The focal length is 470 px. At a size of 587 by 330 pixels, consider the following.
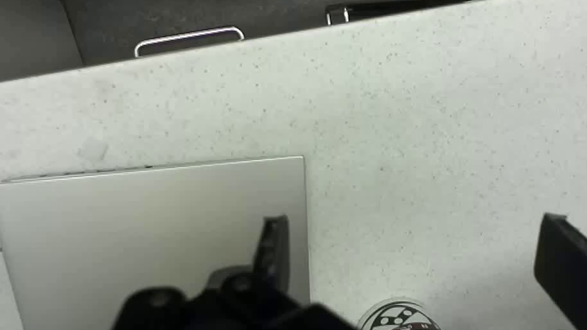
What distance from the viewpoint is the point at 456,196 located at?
0.430 m

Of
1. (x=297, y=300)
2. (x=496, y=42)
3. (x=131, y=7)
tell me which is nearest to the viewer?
(x=496, y=42)

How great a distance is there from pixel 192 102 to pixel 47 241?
0.161 meters

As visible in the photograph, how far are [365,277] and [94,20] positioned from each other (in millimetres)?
988

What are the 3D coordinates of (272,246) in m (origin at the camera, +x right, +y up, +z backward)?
(-0.006, -0.024, -0.135)

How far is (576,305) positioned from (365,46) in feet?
0.929

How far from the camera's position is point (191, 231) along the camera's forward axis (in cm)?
39.9

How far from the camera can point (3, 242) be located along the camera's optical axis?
0.379 m

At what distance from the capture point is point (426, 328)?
41.3 cm

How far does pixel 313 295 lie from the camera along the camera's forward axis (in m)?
0.439

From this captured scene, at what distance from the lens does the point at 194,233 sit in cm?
40.0

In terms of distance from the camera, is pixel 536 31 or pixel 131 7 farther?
pixel 131 7

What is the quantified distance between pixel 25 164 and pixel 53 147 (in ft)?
0.080

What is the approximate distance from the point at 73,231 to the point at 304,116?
20.7cm

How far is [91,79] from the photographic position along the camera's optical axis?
0.357 metres

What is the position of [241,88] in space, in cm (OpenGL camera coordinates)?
(-4.1, 6.0, -37.4)

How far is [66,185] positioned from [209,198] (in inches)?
4.23

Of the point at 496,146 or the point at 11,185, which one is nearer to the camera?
the point at 11,185

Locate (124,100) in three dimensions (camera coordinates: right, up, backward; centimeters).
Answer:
(-12.7, 4.8, -36.5)

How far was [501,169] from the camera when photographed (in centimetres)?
42.9

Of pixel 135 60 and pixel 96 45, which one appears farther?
pixel 96 45

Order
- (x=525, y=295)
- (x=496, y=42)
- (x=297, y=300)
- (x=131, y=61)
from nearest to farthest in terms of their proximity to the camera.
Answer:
(x=131, y=61) < (x=496, y=42) < (x=297, y=300) < (x=525, y=295)

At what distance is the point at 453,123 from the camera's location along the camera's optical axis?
0.408m
